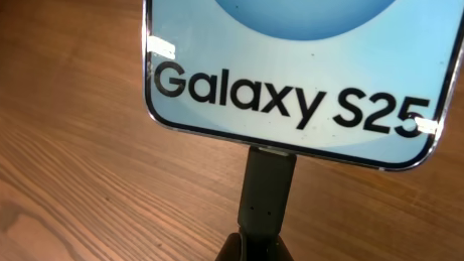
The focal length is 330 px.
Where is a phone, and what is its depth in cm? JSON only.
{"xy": [304, 38], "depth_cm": 6.6}
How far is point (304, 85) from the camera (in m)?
0.07
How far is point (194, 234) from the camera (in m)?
0.39
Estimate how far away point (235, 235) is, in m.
0.09
